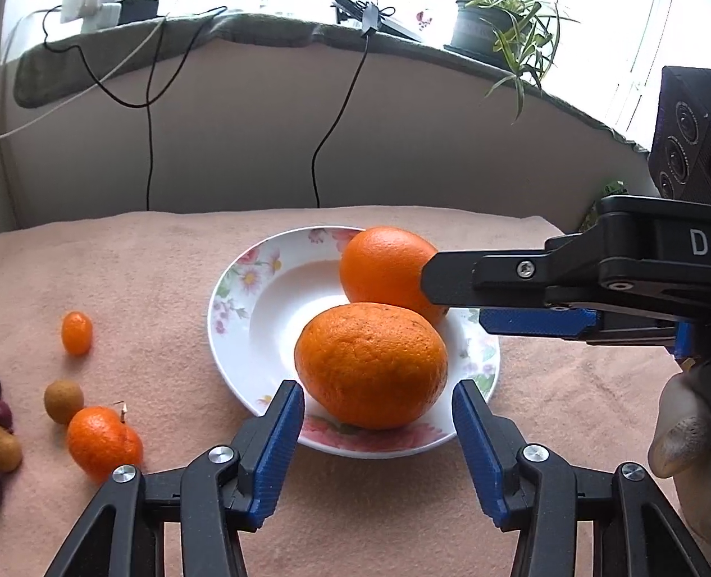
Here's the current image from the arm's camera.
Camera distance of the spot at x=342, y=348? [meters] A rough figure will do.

Looking through the camera, the spot at x=342, y=348 is about 0.14 meters away.

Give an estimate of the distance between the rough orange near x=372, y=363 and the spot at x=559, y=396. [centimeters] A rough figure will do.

Measured point to point, the rough orange near x=372, y=363 and the spot at x=559, y=396 are 17 centimeters apart.

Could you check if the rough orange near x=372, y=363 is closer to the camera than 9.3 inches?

yep

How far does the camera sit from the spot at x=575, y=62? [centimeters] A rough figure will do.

Measured from the camera, the spot at x=575, y=62 is 117 centimeters away.

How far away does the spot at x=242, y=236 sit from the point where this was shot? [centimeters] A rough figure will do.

The spot at x=242, y=236 sits 29 centimeters from the camera.

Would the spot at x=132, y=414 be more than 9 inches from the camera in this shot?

nope

